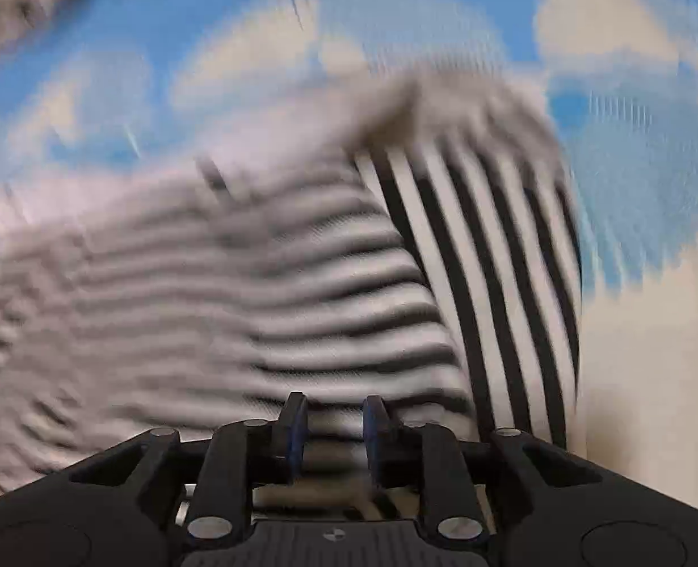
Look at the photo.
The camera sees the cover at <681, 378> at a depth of 15.8 cm.
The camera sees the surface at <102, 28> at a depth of 45.3 cm.
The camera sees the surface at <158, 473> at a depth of 7.0 cm.
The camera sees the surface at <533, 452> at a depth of 8.1 cm.
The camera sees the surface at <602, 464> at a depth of 15.6 cm.
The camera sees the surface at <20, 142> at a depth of 39.6 cm.
